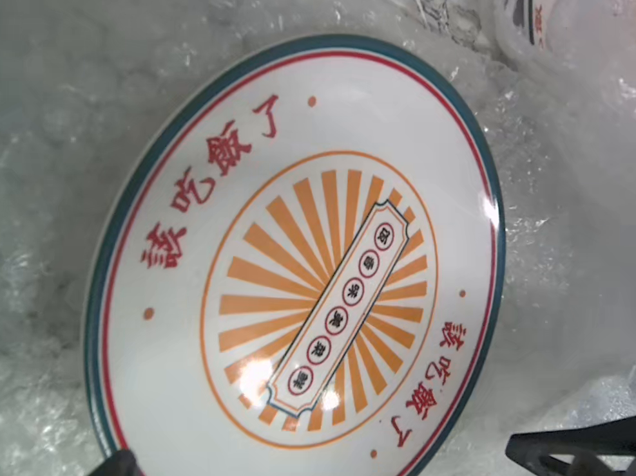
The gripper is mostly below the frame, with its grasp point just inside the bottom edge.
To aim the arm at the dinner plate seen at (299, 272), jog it 16 millimeters left and 1 millimeter up.
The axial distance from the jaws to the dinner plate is 73 millimeters.
